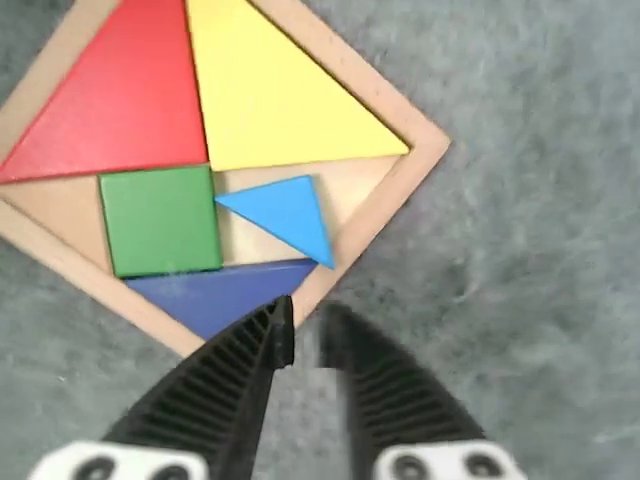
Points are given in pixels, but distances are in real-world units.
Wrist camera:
- What's the distance between the spot at [395, 428] and the spot at [556, 232]?
- Just about 13.1 cm.
- Distance of the spot at [208, 347] from the lens?
- Maybe 10.4 cm.
- How far is the spot at [29, 135] from where the picture was taken?
- Depth: 14.6 cm.
- From the camera, how far is the spot at [238, 35]?
- Around 14.8 cm.
- How far back from the lens is the spot at [556, 232]?
- Maybe 18.1 cm.
- please estimate depth for the spot at [281, 275]
- 16.3 cm, roughly.
- The spot at [395, 428] — depth?
- It's 8.3 cm away.
